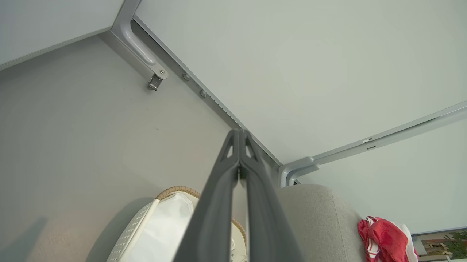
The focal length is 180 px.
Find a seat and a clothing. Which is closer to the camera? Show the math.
Seat: at (317, 218), depth ≈ 52.2 cm
Clothing: at (383, 240), depth ≈ 46.4 cm
Compare the depths: 46.4 < 52.2
Closer to the camera: clothing
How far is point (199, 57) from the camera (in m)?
0.646
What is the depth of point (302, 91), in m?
0.657
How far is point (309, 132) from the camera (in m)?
0.768
